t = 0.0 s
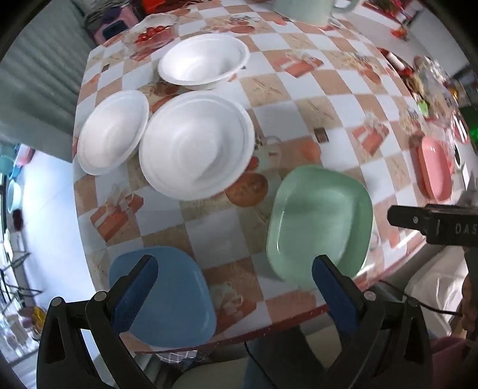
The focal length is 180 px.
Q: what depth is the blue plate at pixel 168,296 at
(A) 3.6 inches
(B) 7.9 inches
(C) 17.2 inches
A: (B)
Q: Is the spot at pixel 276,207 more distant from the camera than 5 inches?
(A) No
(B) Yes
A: (B)
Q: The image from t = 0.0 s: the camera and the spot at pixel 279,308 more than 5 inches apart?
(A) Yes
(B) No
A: (A)
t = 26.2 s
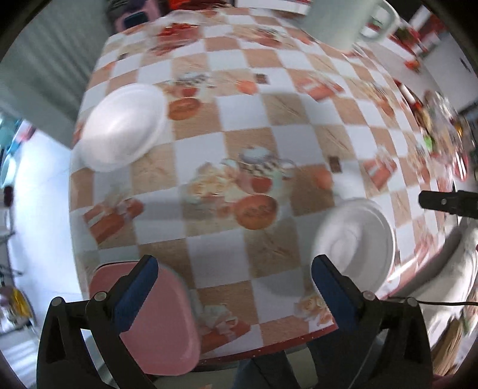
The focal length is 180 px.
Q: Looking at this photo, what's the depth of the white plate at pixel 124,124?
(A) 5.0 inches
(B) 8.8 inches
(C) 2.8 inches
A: (B)
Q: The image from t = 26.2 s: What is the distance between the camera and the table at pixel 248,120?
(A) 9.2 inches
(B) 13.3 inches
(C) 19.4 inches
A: (A)
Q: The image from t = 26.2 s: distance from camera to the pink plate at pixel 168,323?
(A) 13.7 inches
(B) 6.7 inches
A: (B)
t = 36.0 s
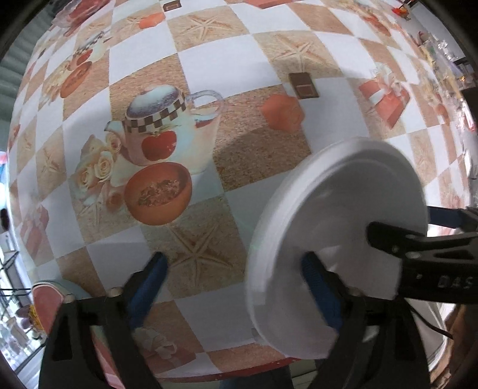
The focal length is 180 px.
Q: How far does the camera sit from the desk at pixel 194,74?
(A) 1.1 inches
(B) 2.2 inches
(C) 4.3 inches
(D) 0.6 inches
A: (C)
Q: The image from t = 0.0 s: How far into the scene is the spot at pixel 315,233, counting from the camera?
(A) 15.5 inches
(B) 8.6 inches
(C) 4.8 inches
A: (B)
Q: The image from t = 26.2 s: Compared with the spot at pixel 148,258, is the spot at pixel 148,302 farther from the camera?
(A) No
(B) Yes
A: (B)
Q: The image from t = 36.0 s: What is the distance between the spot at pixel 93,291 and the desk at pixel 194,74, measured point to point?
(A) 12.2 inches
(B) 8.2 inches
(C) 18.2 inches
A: (B)
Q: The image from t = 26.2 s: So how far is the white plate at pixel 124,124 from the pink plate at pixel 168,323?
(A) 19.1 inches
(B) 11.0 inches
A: (B)
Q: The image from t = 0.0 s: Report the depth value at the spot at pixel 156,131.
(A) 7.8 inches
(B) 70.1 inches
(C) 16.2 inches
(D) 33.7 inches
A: (A)
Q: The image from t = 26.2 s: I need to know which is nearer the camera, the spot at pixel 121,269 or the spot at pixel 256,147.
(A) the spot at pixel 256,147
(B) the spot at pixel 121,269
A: (B)
